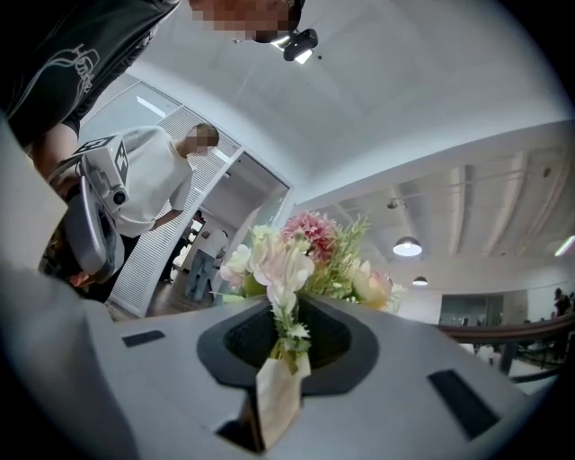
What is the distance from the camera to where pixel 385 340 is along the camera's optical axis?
44 mm

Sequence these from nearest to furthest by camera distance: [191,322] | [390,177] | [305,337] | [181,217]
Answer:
[191,322] < [305,337] < [390,177] < [181,217]

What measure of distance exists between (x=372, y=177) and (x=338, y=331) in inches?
52.50

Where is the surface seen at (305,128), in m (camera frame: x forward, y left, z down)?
(1.883, -0.265, -1.611)

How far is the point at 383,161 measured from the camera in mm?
1068

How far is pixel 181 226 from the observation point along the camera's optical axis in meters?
1.068

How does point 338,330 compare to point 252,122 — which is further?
point 252,122

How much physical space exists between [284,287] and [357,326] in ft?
0.179

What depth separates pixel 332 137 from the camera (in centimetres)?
188.1

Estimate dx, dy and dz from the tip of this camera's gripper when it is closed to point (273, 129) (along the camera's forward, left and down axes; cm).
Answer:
(192.1, 25.1, -174.6)

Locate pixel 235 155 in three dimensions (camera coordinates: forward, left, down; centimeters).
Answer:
(165.9, 72.1, -98.9)

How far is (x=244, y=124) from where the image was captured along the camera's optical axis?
75.78 inches

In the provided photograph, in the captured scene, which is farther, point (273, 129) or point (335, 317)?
point (273, 129)

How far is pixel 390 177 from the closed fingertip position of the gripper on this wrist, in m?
1.221

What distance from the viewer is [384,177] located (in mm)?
941

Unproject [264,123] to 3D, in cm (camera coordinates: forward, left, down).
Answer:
(196.5, 41.0, -179.1)

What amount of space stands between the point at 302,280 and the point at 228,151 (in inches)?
80.82

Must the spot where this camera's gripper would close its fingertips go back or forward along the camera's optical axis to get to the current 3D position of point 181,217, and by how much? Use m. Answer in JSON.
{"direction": "forward", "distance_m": 0.973}

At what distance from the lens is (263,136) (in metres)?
2.101

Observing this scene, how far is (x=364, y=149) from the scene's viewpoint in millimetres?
1447

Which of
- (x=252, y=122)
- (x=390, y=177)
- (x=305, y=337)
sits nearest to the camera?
(x=305, y=337)

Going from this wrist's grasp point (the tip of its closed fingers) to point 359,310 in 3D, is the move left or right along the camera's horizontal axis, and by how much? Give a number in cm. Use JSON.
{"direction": "right", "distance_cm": 5.1}

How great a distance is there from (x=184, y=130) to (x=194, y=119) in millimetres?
322

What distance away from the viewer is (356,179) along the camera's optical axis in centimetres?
125.4

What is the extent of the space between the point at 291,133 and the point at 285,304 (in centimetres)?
253.5

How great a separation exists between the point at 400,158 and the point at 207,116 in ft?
8.341

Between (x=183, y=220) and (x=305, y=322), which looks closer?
(x=305, y=322)
